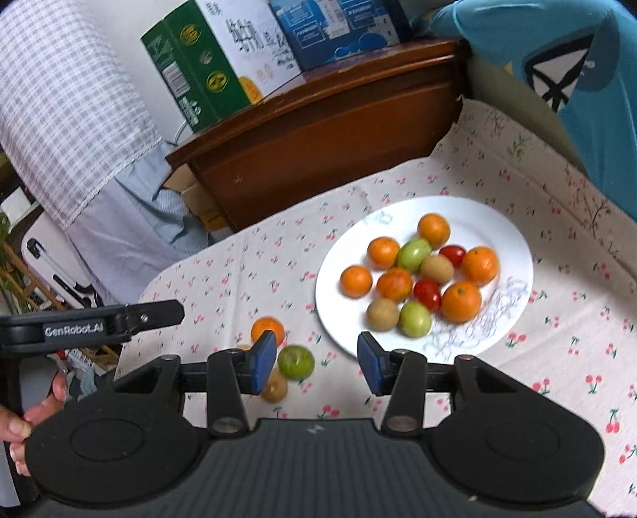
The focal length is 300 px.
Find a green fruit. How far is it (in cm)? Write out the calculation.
Pixel: (414, 322)
Edge pixels: (415, 301), (415, 338)
Size in pixels = 338 - 301 = 37 px
Real size: about 2.8 cm
Distance from the camera = focal length * real size / size in pixels = 300 * 2.8 / 37 = 22.7 cm
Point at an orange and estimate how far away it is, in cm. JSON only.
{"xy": [461, 303], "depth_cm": 19.8}
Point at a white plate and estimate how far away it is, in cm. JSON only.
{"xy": [476, 223], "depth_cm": 26.6}
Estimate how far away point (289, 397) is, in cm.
23.1
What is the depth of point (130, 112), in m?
0.554
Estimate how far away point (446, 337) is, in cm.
20.2
